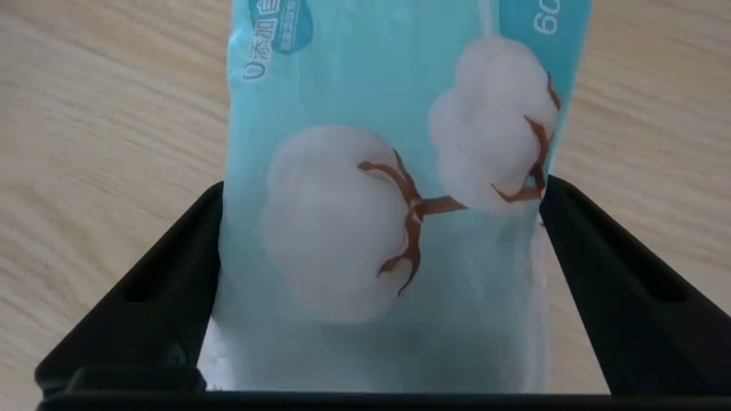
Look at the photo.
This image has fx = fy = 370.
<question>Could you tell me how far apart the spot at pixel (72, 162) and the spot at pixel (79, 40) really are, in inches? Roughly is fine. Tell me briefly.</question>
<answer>Best guess: 2 inches.</answer>
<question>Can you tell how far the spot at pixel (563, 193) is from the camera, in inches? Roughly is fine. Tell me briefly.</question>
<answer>Somewhere near 4 inches.</answer>
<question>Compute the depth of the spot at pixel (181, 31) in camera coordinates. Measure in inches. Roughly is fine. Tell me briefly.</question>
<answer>Roughly 7 inches.</answer>
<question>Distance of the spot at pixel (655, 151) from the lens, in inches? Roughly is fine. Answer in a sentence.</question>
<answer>Its depth is about 6 inches.</answer>
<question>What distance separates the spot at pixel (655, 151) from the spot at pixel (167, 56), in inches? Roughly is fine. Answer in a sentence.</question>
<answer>It comes to 9 inches.</answer>
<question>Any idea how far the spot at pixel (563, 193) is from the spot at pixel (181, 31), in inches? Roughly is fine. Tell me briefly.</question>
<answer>Estimated: 7 inches.</answer>
